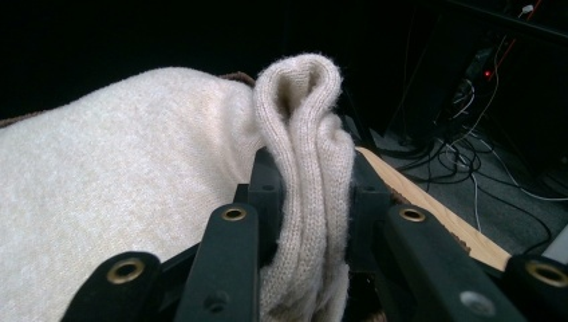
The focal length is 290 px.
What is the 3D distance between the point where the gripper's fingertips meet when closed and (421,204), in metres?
0.316

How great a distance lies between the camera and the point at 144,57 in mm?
843

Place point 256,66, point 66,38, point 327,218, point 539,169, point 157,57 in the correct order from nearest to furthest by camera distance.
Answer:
point 327,218 < point 66,38 < point 157,57 < point 256,66 < point 539,169

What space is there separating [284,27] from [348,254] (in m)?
1.122

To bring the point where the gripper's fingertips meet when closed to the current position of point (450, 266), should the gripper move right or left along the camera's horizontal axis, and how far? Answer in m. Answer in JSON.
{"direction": "right", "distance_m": 0.023}

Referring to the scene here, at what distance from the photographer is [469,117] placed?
1579 mm

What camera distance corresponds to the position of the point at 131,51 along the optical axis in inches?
32.11

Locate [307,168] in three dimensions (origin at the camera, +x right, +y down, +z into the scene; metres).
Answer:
(0.007, 0.002, 0.083)

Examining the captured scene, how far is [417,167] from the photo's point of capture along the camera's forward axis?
143.8 cm

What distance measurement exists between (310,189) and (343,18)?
1.238m

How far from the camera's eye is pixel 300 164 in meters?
0.084

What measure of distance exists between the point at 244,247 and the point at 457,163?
5.487 ft

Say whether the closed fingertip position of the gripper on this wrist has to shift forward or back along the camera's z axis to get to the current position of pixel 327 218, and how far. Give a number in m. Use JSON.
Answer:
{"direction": "back", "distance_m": 0.031}

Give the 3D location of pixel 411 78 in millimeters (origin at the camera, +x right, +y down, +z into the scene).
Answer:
(530, -340, 1197)

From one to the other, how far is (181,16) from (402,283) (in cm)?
96.4

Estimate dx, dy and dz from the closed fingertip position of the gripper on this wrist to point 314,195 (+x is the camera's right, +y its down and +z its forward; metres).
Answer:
(0.000, 0.003, -0.032)

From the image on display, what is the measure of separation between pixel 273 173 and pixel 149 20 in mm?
898

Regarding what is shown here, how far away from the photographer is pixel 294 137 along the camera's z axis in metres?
0.088

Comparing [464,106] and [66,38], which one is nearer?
[66,38]

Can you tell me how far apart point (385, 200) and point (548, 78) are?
1.631 metres

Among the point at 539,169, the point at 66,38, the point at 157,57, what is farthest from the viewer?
the point at 539,169

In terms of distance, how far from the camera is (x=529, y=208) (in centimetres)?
128.4

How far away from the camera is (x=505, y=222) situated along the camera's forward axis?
1.228 meters

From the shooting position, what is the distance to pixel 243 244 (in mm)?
61

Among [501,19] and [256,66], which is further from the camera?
[256,66]

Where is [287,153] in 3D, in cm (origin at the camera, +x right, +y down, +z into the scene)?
(0.1, -0.2, 8.6)

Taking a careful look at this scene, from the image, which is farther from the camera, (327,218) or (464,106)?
(464,106)
